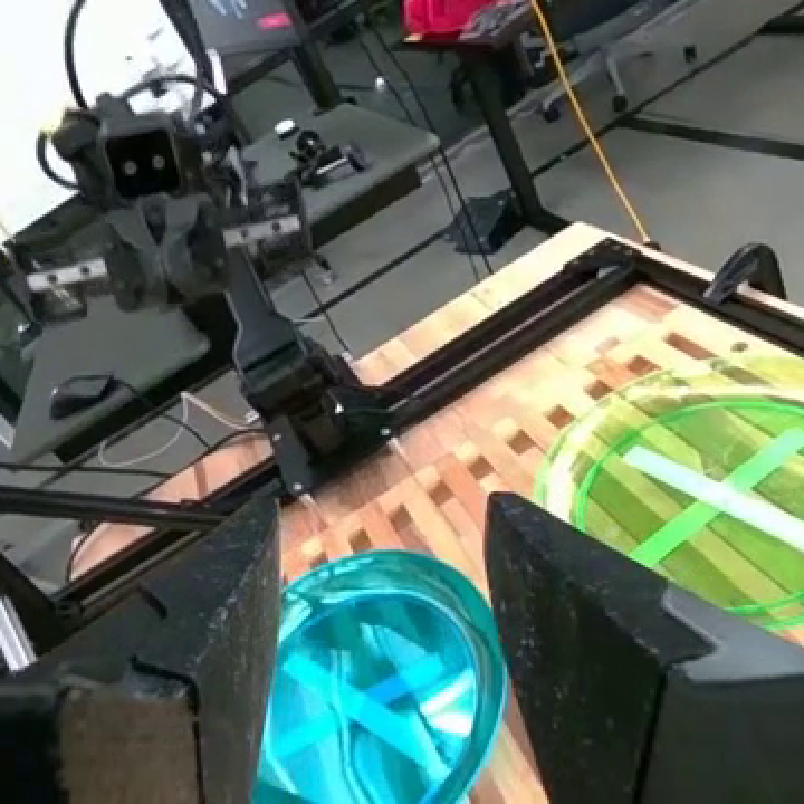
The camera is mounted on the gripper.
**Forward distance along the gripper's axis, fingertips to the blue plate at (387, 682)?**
178 mm

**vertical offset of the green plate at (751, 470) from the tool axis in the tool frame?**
down by 86 mm

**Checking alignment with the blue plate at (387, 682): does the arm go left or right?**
right

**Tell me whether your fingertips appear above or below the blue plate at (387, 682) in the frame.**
above

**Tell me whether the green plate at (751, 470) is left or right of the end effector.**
right

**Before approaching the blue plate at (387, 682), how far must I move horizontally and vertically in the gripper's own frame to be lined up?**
right by 24 mm and down by 186 mm

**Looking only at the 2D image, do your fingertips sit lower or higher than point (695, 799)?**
higher

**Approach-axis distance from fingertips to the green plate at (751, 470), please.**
200 mm

